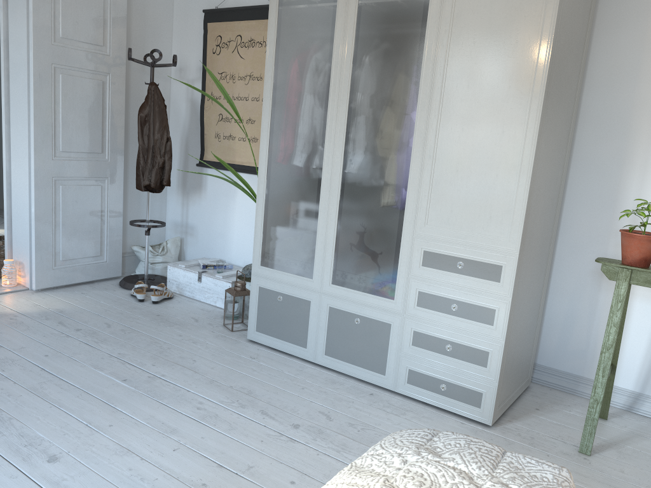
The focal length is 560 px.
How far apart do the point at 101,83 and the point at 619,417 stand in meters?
3.72

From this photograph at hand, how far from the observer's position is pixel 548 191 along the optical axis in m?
2.53

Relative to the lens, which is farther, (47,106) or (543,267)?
(47,106)

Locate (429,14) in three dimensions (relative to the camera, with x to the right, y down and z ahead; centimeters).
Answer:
(44, -103, 241)

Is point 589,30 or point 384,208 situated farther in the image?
point 384,208

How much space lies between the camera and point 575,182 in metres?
2.84

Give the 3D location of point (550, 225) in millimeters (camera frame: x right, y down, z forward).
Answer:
(1069, -138, 2681)

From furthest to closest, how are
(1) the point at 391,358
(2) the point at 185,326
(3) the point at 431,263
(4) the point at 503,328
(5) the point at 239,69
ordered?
(5) the point at 239,69 → (2) the point at 185,326 → (1) the point at 391,358 → (3) the point at 431,263 → (4) the point at 503,328

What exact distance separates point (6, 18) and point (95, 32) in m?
0.53

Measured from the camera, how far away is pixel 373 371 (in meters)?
2.77

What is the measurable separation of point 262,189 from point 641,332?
204 centimetres

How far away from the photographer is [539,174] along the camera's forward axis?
235 cm

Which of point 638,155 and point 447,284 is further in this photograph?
point 638,155

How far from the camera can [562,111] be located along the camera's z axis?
2471mm

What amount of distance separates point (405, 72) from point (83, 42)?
275cm

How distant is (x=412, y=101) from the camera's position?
17.2 feet

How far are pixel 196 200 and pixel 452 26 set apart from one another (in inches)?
103

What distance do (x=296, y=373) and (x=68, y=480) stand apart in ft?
4.00

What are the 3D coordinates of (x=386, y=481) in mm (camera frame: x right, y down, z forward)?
(105, 392, 973)

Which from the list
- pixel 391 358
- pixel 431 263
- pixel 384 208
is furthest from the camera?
pixel 384 208

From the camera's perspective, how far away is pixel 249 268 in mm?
3665

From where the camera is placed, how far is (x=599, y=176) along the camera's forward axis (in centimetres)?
277

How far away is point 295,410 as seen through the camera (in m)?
2.46
